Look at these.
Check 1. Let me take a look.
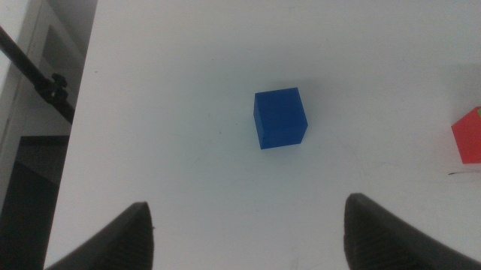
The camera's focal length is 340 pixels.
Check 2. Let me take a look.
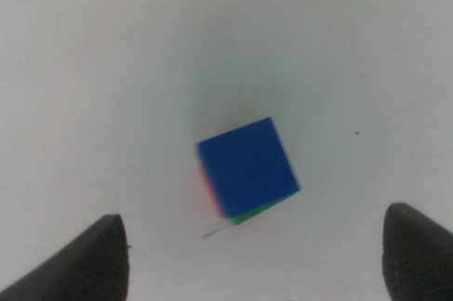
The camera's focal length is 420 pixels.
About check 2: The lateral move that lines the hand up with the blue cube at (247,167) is 3 mm to the left.
